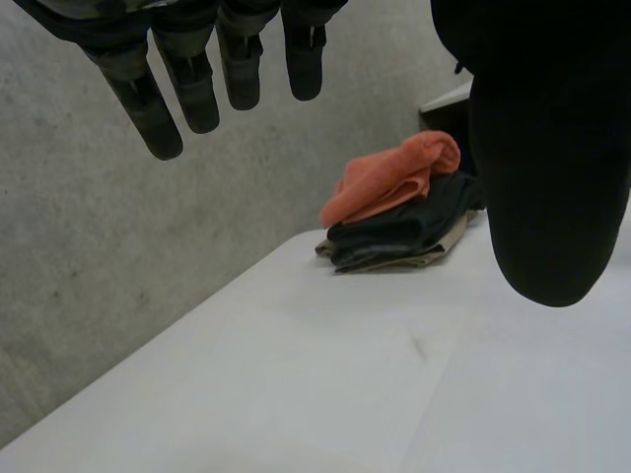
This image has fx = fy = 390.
how far away is the orange cloth near (389, 177) from the camera in this shot 55.8 centimeters
how far away is the folded dark garment near (404, 232) from the camera in this shot 55.3 centimeters
how far away is the point at (118, 117) from the camera in this shot 69.1 centimeters
